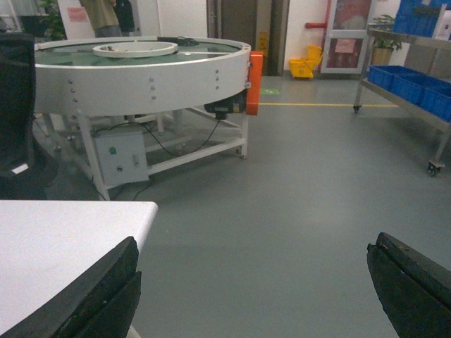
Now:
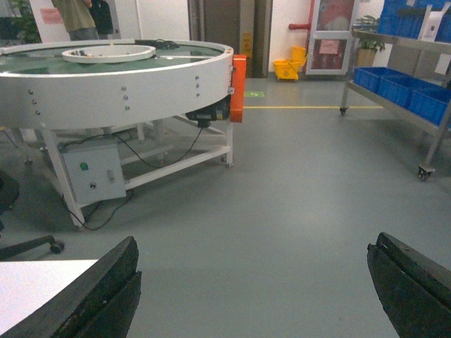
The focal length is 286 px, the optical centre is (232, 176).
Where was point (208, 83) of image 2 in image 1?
[227, 77]
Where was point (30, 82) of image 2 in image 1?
[70, 72]
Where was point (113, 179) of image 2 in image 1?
[138, 164]
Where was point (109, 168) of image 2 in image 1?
[135, 153]
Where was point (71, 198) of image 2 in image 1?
[100, 180]
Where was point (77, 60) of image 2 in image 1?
[107, 54]
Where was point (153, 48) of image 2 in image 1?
[176, 45]
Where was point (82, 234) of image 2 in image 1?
hidden
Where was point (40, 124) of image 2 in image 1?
[76, 111]
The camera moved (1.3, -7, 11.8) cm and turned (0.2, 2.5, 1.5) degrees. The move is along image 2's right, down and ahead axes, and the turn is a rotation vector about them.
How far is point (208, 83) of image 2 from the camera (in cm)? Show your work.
In image 1: (227, 77)
Lens distortion: small
Without the rotation = (227, 77) rotated by (-0.2, -2.5, -1.5) degrees = (212, 78)
Parallax in y = 78 - 83 = -5 px, too small to triangulate
Depth by eye: about 158.8 cm
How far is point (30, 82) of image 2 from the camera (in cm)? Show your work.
In image 1: (70, 72)
Lens distortion: small
Without the rotation = (70, 72) rotated by (-0.2, -2.5, -1.5) degrees = (51, 75)
Parallax in x = 51 - 30 = 21 px
Pixels from centre = 51 - 232 = -181 px
Depth = (focal length * move right - pixels from centre * move ahead) / parallax = (286 * 1.3 - (-181) * 11.8) / 21 = (371.8 - (-2135.8)) / 21 = 2507.6 / 21 = 119.4 cm
